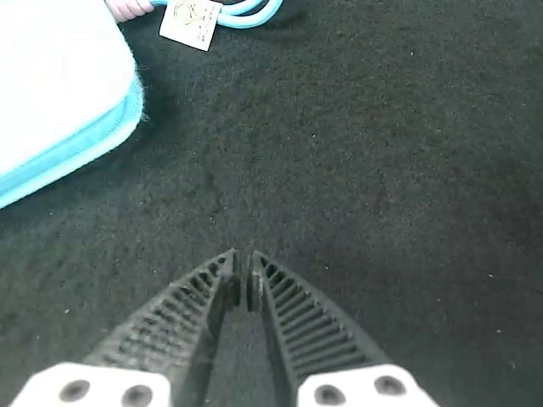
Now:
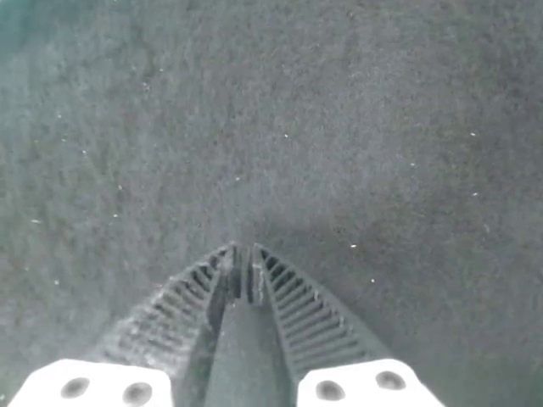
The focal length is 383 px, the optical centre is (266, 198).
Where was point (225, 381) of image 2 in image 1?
out of view
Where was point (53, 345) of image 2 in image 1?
out of view
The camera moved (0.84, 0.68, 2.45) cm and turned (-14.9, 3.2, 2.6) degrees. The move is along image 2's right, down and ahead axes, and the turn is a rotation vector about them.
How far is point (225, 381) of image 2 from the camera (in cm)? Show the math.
Same point in image 1: out of view, so can't triangulate
Depth ≈ 13.3 cm
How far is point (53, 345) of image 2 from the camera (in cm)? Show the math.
Same point in image 1: out of view, so can't triangulate
Depth ≈ 13.5 cm
